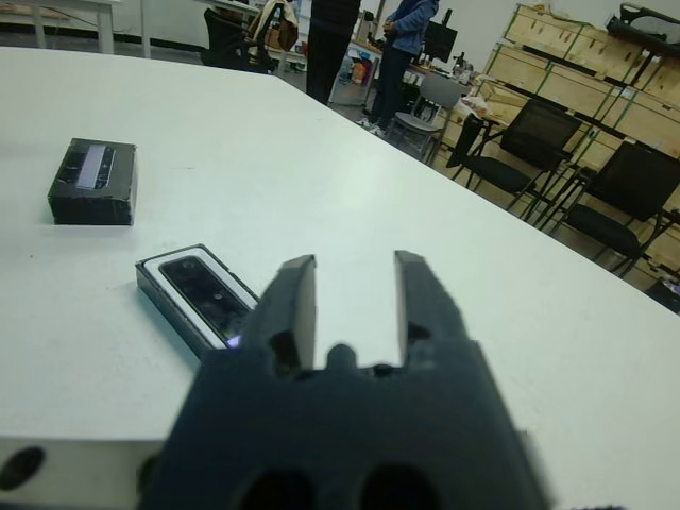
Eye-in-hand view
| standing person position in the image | <409, 41> |
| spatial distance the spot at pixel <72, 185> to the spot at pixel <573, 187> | 2.71 metres |
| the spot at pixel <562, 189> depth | 2.22 metres |
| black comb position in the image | not found |
